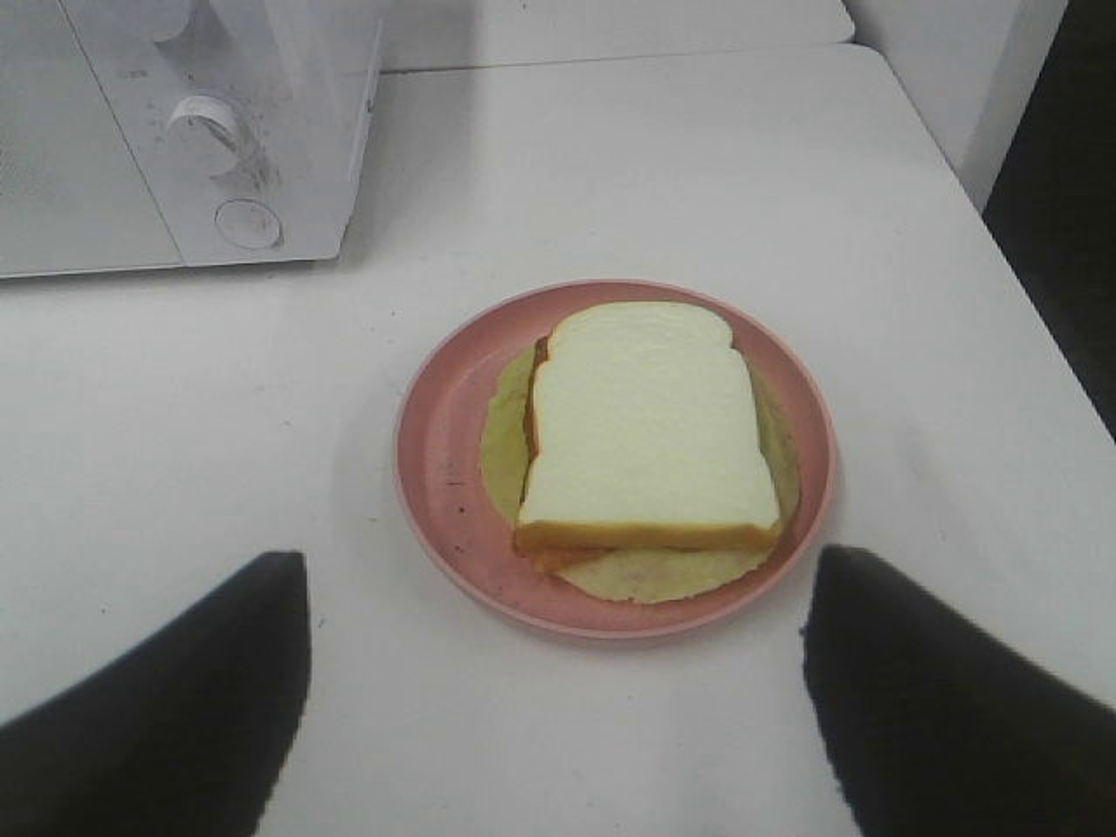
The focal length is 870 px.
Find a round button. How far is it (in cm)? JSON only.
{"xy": [246, 222], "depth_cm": 50.3}
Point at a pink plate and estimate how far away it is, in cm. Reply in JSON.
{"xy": [462, 532], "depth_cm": 41.1}
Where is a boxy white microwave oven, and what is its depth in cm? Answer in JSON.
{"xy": [180, 131], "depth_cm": 43.9}
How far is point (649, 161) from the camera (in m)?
0.607
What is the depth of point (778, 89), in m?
0.662
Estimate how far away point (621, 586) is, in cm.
37.5
